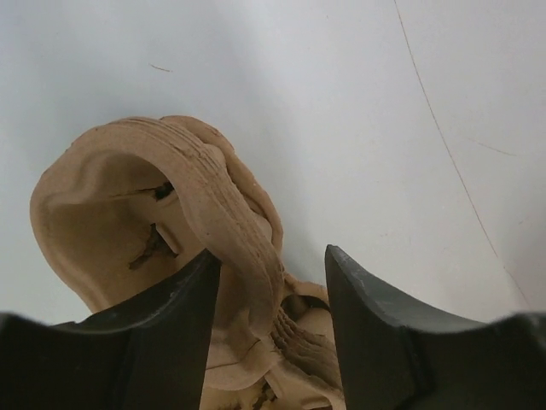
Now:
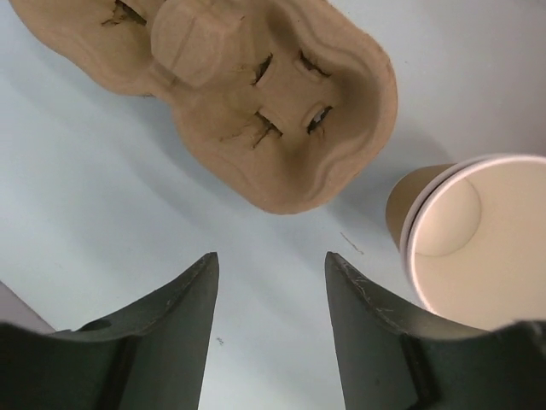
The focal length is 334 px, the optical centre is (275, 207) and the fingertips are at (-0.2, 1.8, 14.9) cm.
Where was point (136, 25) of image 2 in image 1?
[166, 258]
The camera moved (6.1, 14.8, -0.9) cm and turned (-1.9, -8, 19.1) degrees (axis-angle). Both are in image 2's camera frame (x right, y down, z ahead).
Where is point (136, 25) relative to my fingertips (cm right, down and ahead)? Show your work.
Same point in image 1: (166, 258)
Lens distortion: small
With the camera's turn undone = (166, 258) rotated by (1.9, 8, -19.1) degrees = (235, 270)
Disparity in y = 270 − 25 = 245 px
Pixels from centre = 270 − 207 = 63 px
Depth = (focal length × move down − pixels from centre × move ahead) / disparity = (334 × 14.8 − 63 × (-0.9)) / 245 = (4943.2 − (-56.7)) / 245 = 4999.9 / 245 = 20.4 cm
Right of the camera ≈ -8.6 cm
Down from the camera ≈ -11.3 cm
Offset = (right, down, depth) − fingertips = (-8.6, -11.3, 20.4) − (-0.2, 1.8, 14.9) = (-8.4, -13.1, 5.5) cm
If I closed now, would that point be between the fingertips? no
